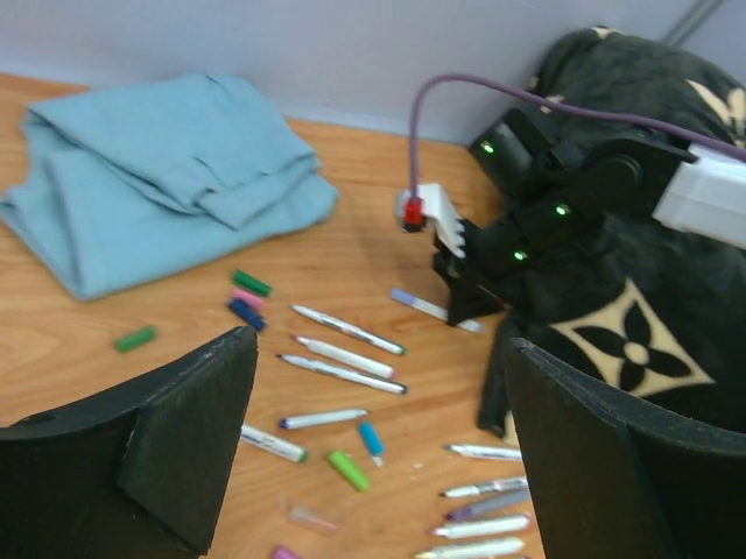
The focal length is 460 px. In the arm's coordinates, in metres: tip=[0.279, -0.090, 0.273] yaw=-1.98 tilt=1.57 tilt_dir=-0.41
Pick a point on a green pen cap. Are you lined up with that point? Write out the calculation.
Green pen cap: pixel (338, 459)
Where the gripper would land if lowered straight down: (227, 515)
Error right in the picture ≈ 0.081 m
Error up in the picture ≈ 0.052 m
Picture right, in the arm's axes = (cos(yaw), sin(yaw)) = (cos(-1.98), sin(-1.98)) = (-0.398, -0.917)
Picture up, in the arm's axes = (-sin(yaw), cos(yaw)) = (0.917, -0.398)
Move = error right × picture right + error up × picture up = 0.081 × (-0.398, -0.917) + 0.052 × (0.917, -0.398) = (0.015, -0.095) m
New position = tip + move = (0.279, -0.090) + (0.015, -0.095) = (0.294, -0.185) m
Distance to move = √(0.015² + (-0.095)²) = 0.096 m
Lined up (within 0.02 m)? 0.096 ≥ 0.02, so no
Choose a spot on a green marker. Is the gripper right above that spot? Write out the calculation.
Green marker: pixel (241, 278)
Where the gripper would land if lowered straight down: (227, 515)
Error right in the picture ≈ -0.037 m (as if seen from straight overhead; perspective puts the point's pixel right of the landing spot)
Error up in the picture ≈ 0.208 m
Picture right, in the arm's axes = (cos(yaw), sin(yaw)) = (cos(-1.98), sin(-1.98)) = (-0.398, -0.917)
Picture up, in the arm's axes = (-sin(yaw), cos(yaw)) = (0.917, -0.398)
Move = error right × picture right + error up × picture up = -0.037 × (-0.398, -0.917) + 0.208 × (0.917, -0.398) = (0.205, -0.049) m
New position = tip + move = (0.279, -0.090) + (0.205, -0.049) = (0.484, -0.139) m
Distance to move = √(0.205² + (-0.049)²) = 0.211 m
Lined up (within 0.02 m)? 0.211 ≥ 0.02, so no
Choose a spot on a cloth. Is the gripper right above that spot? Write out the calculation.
Cloth: pixel (159, 177)
Where the gripper would land if lowered straight down: (227, 515)
Error right in the picture ≈ -0.138 m
Error up in the picture ≈ 0.270 m
Picture right, in the arm's axes = (cos(yaw), sin(yaw)) = (cos(-1.98), sin(-1.98)) = (-0.398, -0.917)
Picture up, in the arm's axes = (-sin(yaw), cos(yaw)) = (0.917, -0.398)
Move = error right × picture right + error up × picture up = -0.138 × (-0.398, -0.917) + 0.270 × (0.917, -0.398) = (0.303, 0.019) m
New position = tip + move = (0.279, -0.090) + (0.303, 0.019) = (0.582, -0.071) m
Distance to move = √(0.303² + 0.019²) = 0.304 m
Lined up (within 0.02 m)? 0.304 ≥ 0.02, so no
